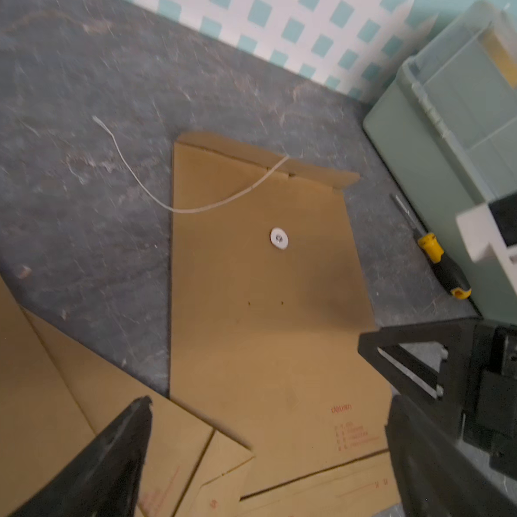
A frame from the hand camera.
### Which way is the white round flap button, left or right of the gripper jaws?
right

### Along the line the hand is pointing, how far ahead of the fingertips does the white round flap button lie? (Unit: centimeters)
24.5

